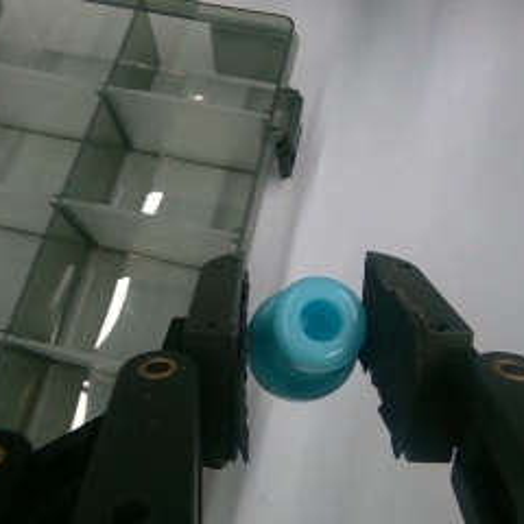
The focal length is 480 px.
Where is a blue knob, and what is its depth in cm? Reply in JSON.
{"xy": [306, 330], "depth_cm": 8.3}
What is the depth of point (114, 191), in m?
0.205
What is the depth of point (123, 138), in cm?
20.4
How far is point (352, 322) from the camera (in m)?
0.078
